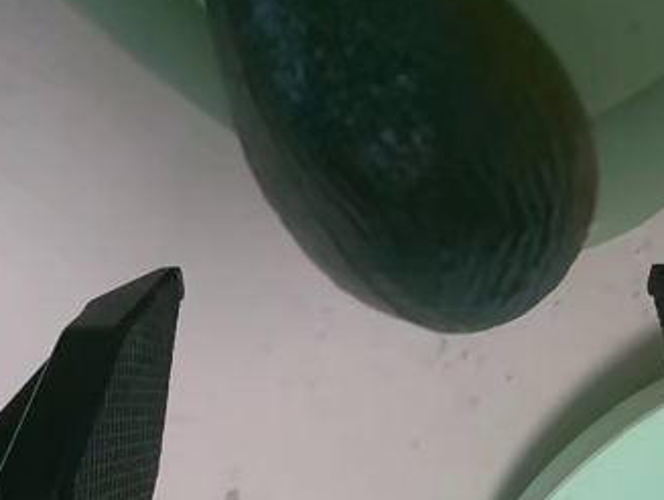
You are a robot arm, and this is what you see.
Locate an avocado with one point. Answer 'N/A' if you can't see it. <394, 165>
